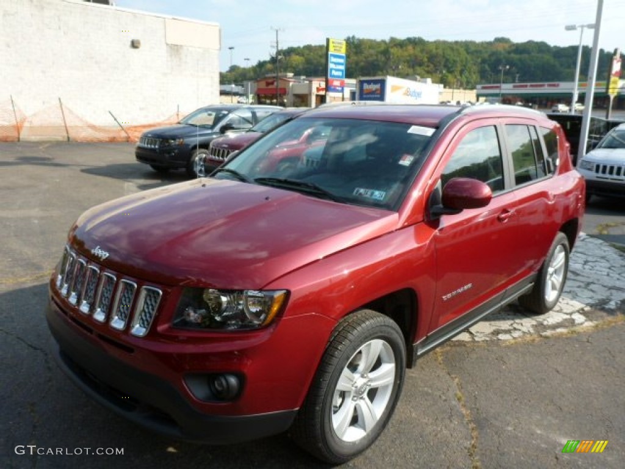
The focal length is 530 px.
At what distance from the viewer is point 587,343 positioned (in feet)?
14.5

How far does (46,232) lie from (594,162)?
9696 millimetres

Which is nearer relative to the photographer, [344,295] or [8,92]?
[344,295]

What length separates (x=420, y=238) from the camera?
296cm

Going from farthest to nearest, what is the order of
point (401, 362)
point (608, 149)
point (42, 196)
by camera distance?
point (608, 149) > point (42, 196) > point (401, 362)

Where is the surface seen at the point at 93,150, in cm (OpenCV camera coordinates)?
(-706, -271, 1702)

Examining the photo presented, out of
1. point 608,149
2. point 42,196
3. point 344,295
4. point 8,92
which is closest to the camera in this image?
point 344,295

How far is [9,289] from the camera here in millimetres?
4789

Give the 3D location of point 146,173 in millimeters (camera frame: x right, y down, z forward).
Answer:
(-3990, -1457, 12648)

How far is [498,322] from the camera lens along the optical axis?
15.5 feet

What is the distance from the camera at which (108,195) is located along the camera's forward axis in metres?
9.66

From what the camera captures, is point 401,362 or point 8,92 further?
point 8,92

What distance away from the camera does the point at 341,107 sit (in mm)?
4277

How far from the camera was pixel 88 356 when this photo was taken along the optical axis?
2.50 metres

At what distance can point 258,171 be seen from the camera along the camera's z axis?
3711mm

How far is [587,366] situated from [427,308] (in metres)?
1.78

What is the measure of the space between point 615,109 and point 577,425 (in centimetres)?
7835

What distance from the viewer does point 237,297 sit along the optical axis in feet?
7.49

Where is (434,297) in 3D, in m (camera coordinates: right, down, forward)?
(0.72, 0.37, 3.10)

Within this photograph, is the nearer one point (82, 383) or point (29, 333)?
point (82, 383)

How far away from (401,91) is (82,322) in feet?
102

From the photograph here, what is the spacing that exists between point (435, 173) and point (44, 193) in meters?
8.48

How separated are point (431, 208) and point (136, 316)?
1738 millimetres
